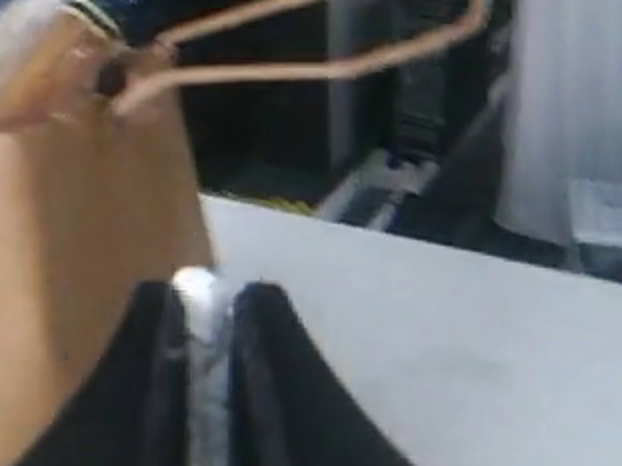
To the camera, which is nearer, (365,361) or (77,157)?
(77,157)

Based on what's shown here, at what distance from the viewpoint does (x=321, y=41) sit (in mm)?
2429

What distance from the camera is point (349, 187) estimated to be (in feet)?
8.170

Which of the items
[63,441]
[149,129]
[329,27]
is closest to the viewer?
[63,441]

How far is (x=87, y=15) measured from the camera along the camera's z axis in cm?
39.4

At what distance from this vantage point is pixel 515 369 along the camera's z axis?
625 mm

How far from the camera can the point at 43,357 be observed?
0.217m

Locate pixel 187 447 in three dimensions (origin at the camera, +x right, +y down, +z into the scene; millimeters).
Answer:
(-12, 20, 96)

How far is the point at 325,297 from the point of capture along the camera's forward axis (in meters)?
0.699

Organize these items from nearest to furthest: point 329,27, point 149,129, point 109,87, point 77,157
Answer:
point 77,157, point 149,129, point 109,87, point 329,27

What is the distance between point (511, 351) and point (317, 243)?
185 millimetres

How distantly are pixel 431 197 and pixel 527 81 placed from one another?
0.382 meters

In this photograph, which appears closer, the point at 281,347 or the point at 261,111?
the point at 281,347

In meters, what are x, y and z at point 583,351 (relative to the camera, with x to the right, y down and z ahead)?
(0.163, 0.069, 0.642)

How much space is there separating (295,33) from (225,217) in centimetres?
171.7

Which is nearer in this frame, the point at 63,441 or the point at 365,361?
the point at 63,441

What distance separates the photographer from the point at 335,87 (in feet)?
8.199

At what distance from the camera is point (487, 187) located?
2.507m

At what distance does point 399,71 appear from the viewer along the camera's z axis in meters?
2.592

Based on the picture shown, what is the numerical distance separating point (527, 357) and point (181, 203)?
1.301 feet

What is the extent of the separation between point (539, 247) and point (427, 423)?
1.728m

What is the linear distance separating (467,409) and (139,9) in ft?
1.006

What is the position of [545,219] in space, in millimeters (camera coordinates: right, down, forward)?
(517, -38, 2304)
